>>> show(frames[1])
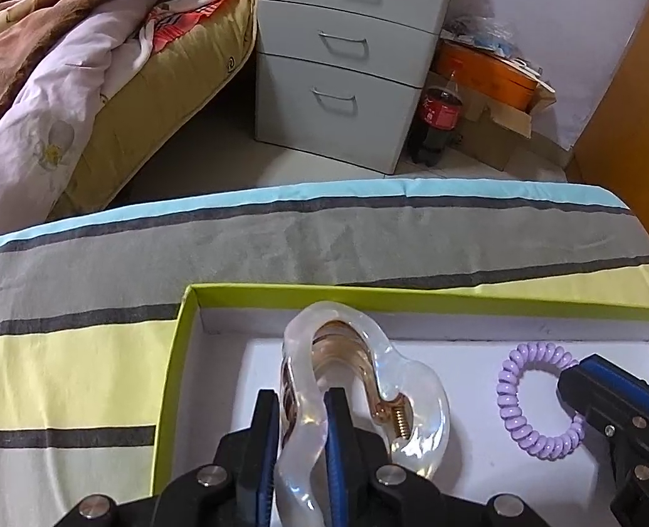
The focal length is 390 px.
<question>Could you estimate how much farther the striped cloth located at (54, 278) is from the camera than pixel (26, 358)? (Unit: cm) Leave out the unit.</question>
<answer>2.4</answer>
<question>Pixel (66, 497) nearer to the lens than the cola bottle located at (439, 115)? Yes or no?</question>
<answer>Yes.</answer>
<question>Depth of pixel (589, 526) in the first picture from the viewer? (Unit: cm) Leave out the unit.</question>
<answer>11.5</answer>
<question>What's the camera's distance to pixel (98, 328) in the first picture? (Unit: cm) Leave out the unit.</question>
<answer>14.1</answer>
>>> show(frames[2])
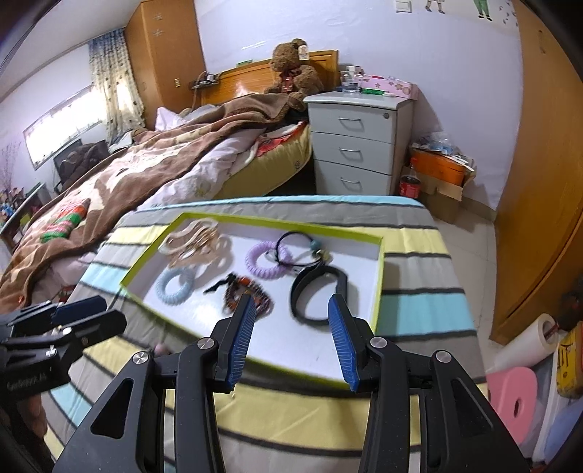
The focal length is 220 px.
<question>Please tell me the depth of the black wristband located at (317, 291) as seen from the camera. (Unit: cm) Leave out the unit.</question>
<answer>21.9</answer>
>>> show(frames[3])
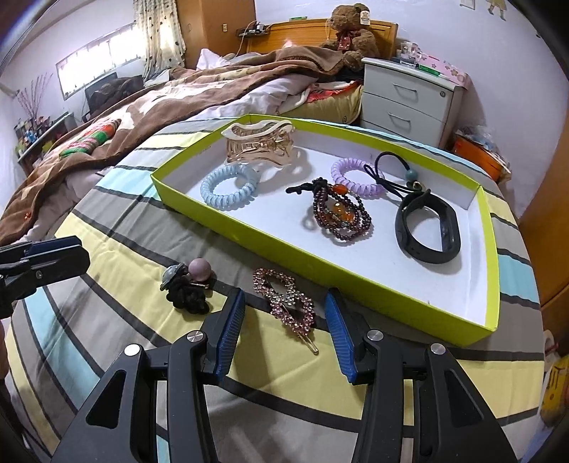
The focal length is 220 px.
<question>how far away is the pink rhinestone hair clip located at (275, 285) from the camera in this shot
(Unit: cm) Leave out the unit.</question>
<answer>13.2</answer>
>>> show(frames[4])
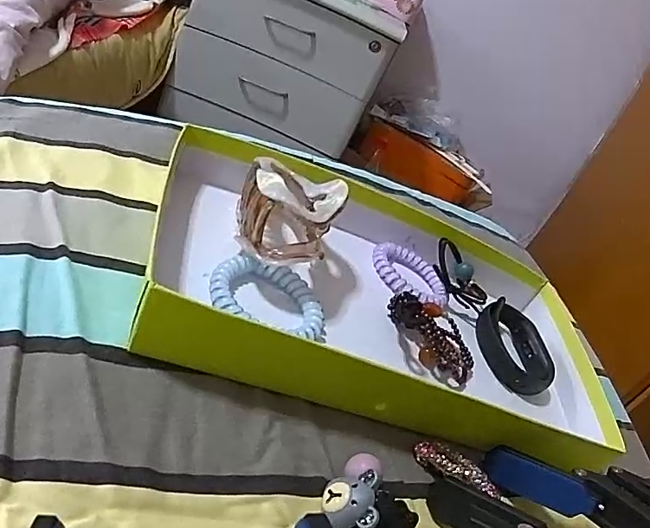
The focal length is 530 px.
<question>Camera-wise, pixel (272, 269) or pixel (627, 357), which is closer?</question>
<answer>pixel (272, 269)</answer>
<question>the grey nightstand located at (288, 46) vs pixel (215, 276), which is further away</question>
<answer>grey nightstand located at (288, 46)</answer>
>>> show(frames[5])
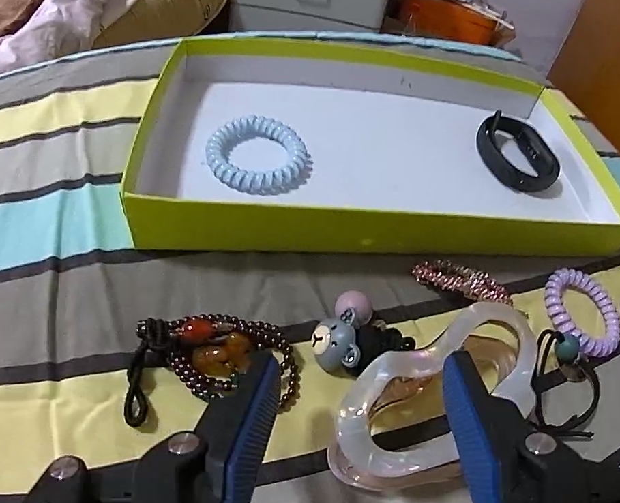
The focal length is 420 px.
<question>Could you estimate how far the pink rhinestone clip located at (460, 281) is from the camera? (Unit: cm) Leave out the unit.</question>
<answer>17.9</answer>
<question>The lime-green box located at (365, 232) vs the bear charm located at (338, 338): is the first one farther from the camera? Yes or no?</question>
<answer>Yes.</answer>
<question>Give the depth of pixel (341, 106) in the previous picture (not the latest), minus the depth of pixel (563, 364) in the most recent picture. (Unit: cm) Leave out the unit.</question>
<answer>85.3</answer>
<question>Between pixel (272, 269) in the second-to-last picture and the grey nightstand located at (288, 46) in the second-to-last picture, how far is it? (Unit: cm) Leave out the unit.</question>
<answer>83.0</answer>
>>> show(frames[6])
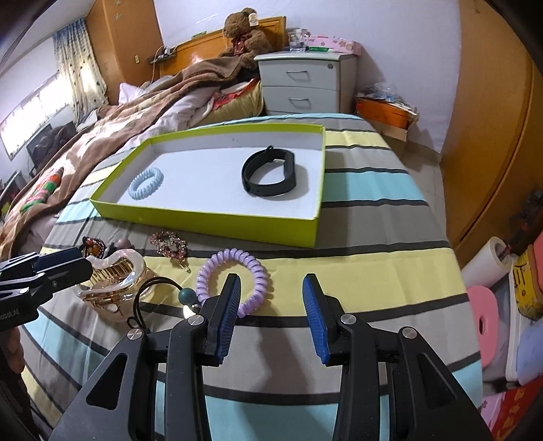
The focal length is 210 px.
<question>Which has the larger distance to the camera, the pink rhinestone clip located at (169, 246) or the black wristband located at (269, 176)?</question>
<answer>black wristband</answer>
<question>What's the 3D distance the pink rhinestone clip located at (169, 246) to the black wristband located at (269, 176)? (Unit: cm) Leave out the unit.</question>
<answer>12.0</answer>
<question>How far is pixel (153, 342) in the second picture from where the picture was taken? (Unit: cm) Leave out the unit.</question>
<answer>19.1</answer>
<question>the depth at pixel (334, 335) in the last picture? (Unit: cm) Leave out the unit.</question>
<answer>7.1</answer>
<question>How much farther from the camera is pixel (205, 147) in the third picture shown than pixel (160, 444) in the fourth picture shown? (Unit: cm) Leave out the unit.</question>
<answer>4.6</answer>
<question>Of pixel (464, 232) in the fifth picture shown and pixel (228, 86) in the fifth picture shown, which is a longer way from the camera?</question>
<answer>pixel (228, 86) in the fifth picture shown</answer>
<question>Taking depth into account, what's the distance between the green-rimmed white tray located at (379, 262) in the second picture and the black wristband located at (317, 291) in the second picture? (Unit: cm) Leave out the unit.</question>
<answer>6.8</answer>
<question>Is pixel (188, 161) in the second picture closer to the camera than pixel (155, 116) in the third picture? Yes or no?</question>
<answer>No.</answer>
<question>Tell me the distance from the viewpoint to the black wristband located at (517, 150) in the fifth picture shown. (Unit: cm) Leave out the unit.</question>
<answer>26.7</answer>
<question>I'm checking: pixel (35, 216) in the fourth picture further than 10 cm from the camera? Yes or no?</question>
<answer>Yes.</answer>
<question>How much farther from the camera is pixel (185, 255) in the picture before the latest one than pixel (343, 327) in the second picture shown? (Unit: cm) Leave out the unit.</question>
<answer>9.3</answer>
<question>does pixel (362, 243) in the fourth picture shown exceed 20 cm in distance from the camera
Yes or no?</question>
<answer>Yes.</answer>
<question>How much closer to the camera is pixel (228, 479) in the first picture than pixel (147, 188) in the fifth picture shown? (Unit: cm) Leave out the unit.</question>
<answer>12.0</answer>
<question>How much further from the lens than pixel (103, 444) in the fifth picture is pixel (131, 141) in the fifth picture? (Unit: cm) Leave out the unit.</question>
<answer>9.4</answer>
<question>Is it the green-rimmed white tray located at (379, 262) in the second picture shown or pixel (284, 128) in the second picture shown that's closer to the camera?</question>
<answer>green-rimmed white tray located at (379, 262) in the second picture shown</answer>
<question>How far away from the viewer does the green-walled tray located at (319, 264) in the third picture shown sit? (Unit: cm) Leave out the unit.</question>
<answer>10.7</answer>
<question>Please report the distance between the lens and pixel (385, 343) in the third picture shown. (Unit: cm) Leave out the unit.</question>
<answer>7.1</answer>
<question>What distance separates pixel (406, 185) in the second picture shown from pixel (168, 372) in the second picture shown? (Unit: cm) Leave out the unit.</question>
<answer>105.3</answer>
